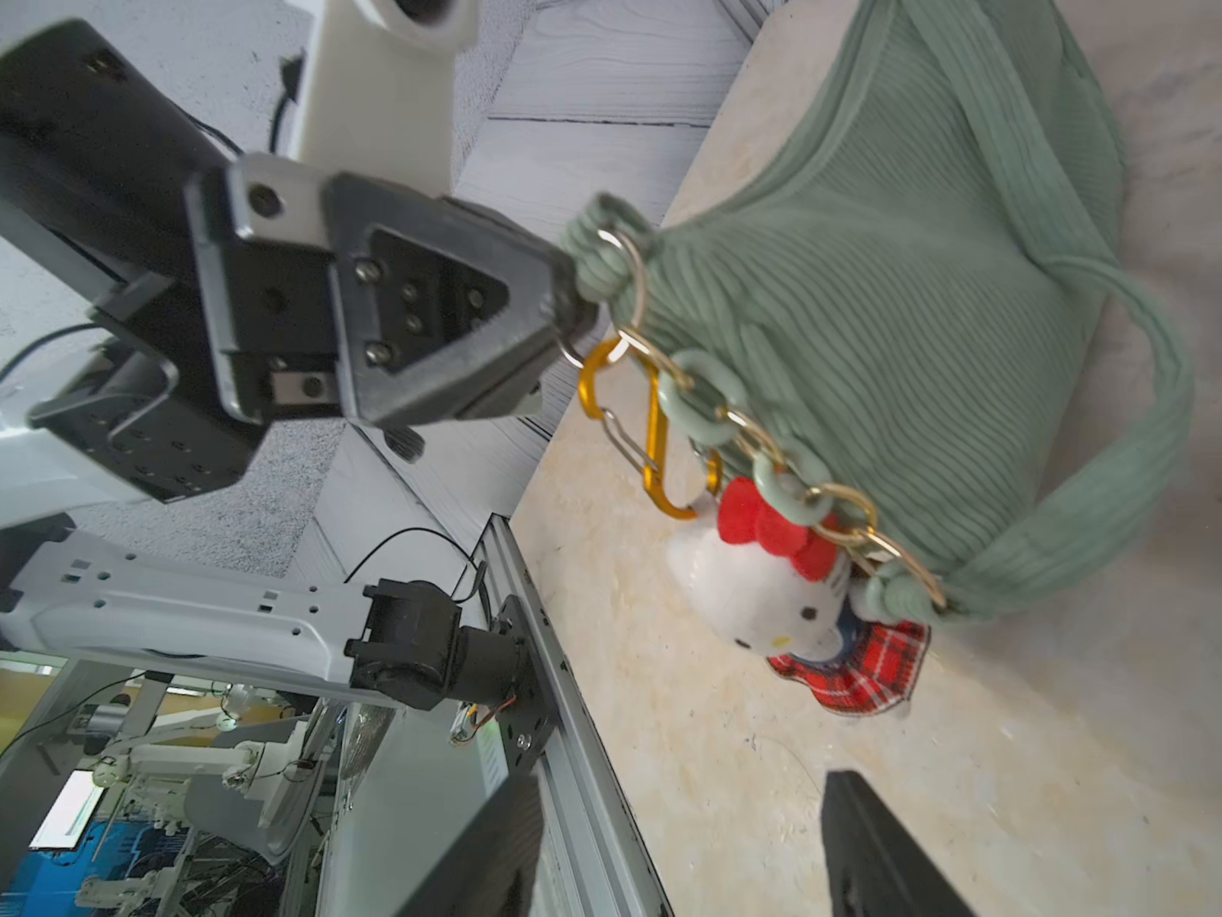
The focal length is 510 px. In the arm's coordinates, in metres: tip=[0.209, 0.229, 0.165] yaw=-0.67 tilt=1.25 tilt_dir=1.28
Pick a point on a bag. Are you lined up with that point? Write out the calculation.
Bag: pixel (906, 302)
Spot straight below the gripper: (1009, 834)
Offset right in the picture ≈ 0.055 m (as if seen from straight overhead; perspective puts the point's pixel left of the landing spot)
Offset up in the picture ≈ 0.110 m
Picture right, in the arm's axes = (cos(yaw), sin(yaw)) = (cos(-0.67), sin(-0.67)) = (0.784, -0.621)
Picture up, in the arm's axes = (-sin(yaw), cos(yaw)) = (0.621, 0.784)
Move = offset right × picture right + offset up × picture up = 0.055 × (0.784, -0.621) + 0.110 × (0.621, 0.784) = (0.111, 0.052) m
Target = tip + move = (0.209, 0.229) + (0.111, 0.052) = (0.320, 0.281) m
Length of the move = √(0.111² + 0.052²) = 0.123 m
Lined up (within 0.02 m)? 0.123 ≥ 0.02, so no
